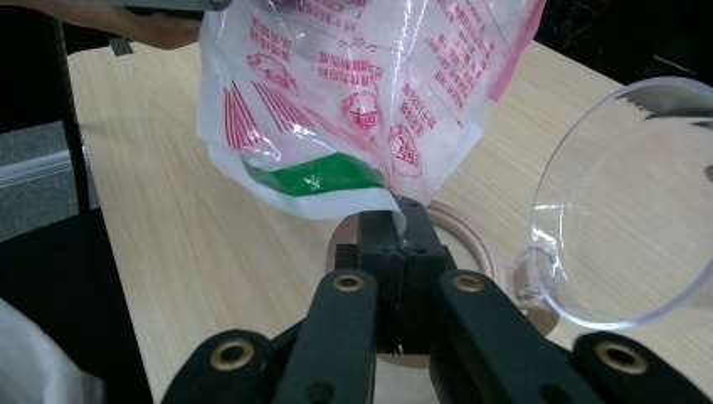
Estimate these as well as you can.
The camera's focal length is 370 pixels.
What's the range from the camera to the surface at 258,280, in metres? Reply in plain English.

About 0.252 meters.

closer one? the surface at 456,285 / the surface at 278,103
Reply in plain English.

The surface at 456,285 is the nearer one.

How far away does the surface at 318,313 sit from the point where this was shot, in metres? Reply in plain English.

0.063 meters from the camera.

